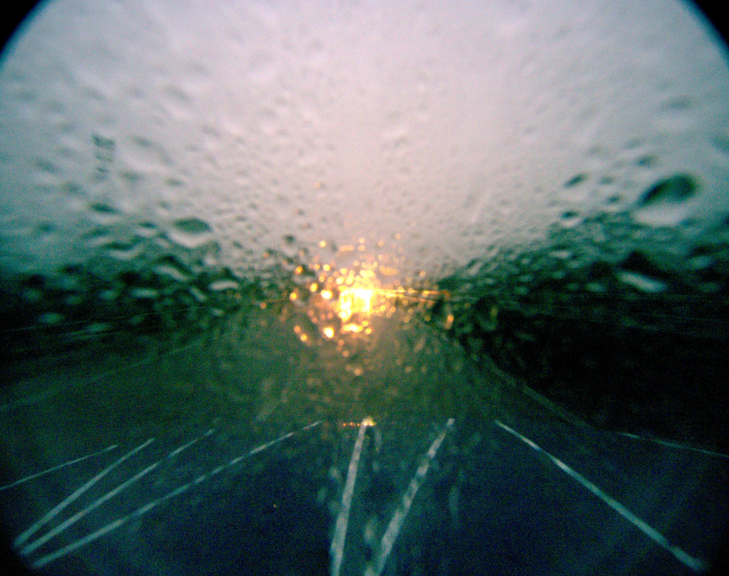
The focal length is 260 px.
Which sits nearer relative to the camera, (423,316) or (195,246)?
(423,316)

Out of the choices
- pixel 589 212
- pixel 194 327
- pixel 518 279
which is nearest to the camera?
pixel 194 327

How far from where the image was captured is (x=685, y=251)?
17.6 metres

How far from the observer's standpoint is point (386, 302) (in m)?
27.0

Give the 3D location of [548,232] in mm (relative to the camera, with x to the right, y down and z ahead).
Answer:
(21405, -6816, 30031)

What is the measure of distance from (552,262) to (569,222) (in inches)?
188

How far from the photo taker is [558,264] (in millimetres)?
30419

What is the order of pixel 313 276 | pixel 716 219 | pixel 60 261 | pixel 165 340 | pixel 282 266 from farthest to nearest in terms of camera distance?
pixel 313 276
pixel 282 266
pixel 716 219
pixel 60 261
pixel 165 340

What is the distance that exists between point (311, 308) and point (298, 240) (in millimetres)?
30639

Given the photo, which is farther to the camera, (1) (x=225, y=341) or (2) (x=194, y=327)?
(2) (x=194, y=327)

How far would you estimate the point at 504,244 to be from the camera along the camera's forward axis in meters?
37.8

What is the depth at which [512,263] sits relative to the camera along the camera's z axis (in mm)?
33930

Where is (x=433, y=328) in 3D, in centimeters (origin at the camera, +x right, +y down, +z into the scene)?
(265, 145, 1002)

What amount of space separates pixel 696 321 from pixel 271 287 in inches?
1800

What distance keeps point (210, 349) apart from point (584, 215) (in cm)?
3453

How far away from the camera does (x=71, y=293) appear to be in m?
13.0

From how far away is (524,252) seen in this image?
32.9 meters

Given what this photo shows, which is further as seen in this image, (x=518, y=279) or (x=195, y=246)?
(x=518, y=279)

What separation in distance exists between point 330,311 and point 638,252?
98.0 ft

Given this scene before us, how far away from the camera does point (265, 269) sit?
44015 millimetres

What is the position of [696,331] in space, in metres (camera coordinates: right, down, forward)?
(3.62, 0.45, 2.80)

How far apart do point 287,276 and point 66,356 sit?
1450 inches

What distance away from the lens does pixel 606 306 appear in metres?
18.3
